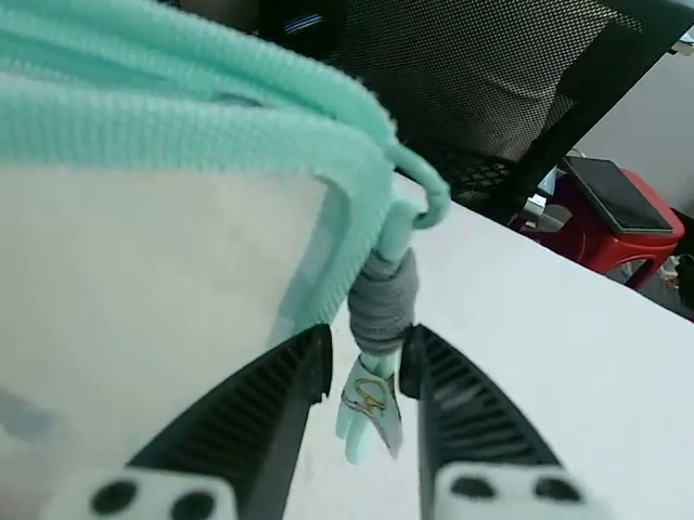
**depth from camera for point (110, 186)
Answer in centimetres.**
32.5 cm

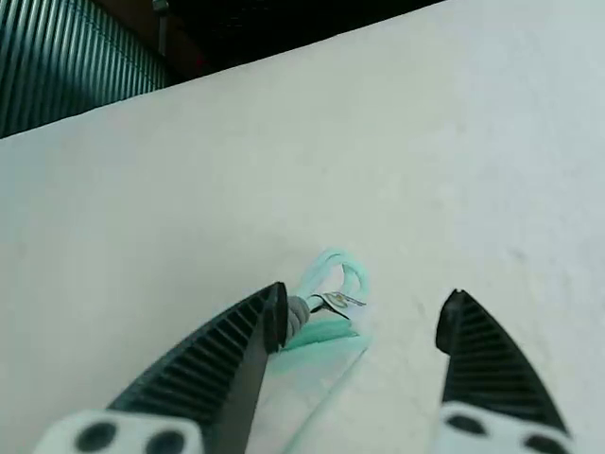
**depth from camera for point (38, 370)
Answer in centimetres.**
42.1 cm

